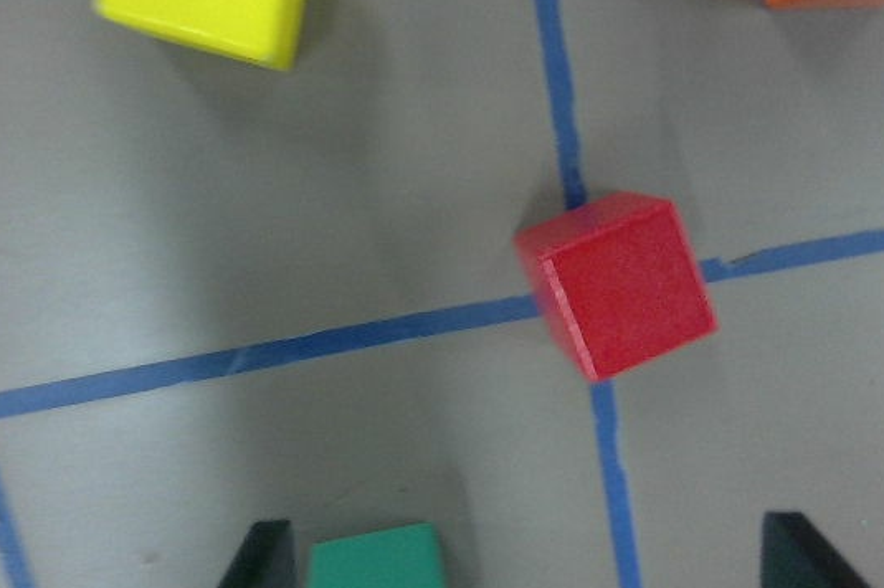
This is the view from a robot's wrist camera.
How far is it, along the gripper's heading, from the fingertips to the red block @ (613, 271)? Approximately 12.3 centimetres.
For this frame, decide whether the end effector is aligned with the red block @ (613, 271) to within 4 centimetres. Yes or no? No.
